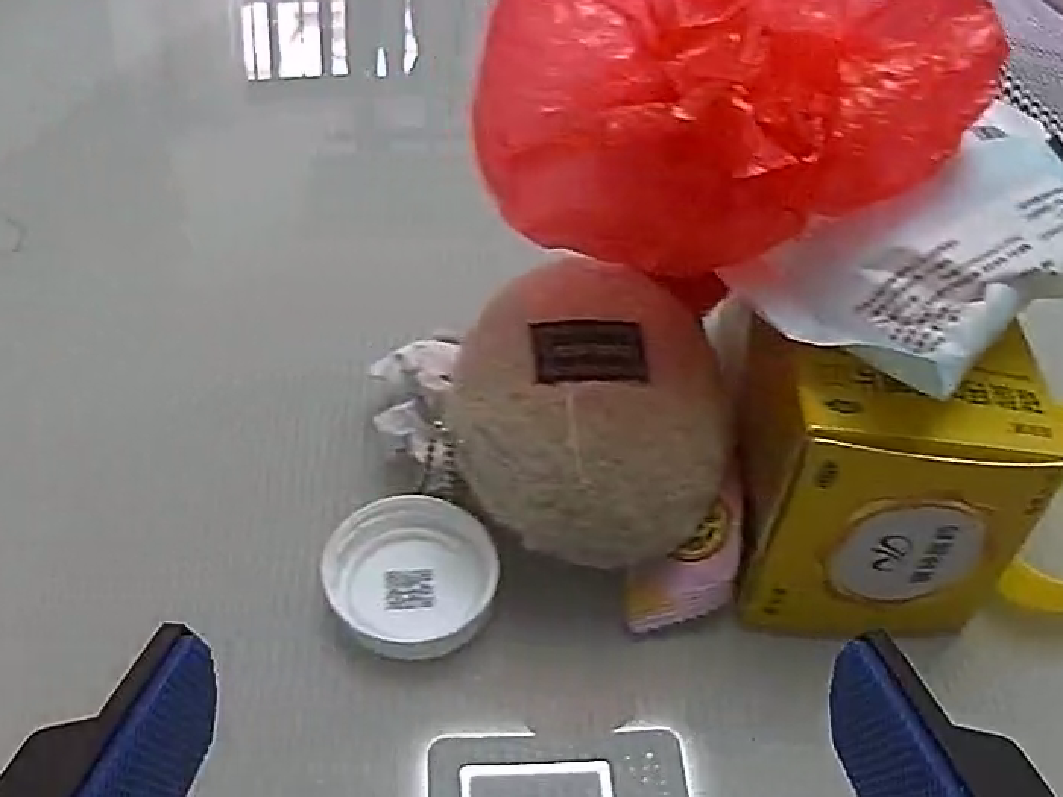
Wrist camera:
[request] Considering only width, is the white lid at [412, 577] narrow enough to pass between fingers opened to 0.02 m? Yes or no?
[reply] no
[request] Consider the brown coconut at [594, 425]. Is the white lid at [412, 577] to its right or its left in the image?
[reply] left
[request] To get to the white lid at [412, 577], must the pale blue packet at [966, 258] move right or left in the picture?
[reply] left
[request] Should the red plastic bag at [731, 61] go left or right if it is to be horizontally centred in this photo?
[reply] left
[request] one word, left or right: which side of the yellow box at [890, 509] is the brown coconut at [594, 425] on in the picture?
[reply] left
